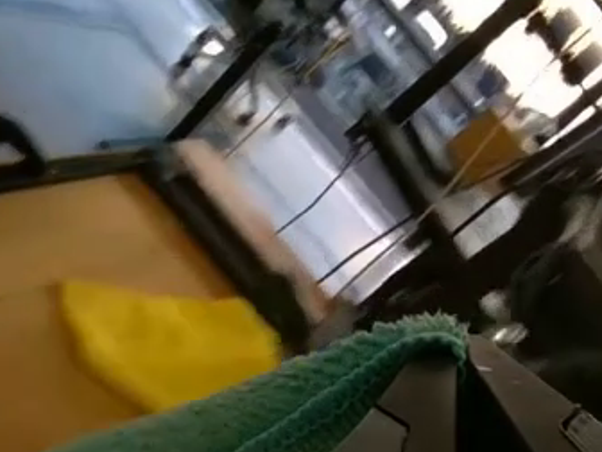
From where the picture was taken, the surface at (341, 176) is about 3.35 m away.
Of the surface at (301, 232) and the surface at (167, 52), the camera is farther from the surface at (167, 52).
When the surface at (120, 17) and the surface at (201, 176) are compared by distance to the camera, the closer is the surface at (201, 176).
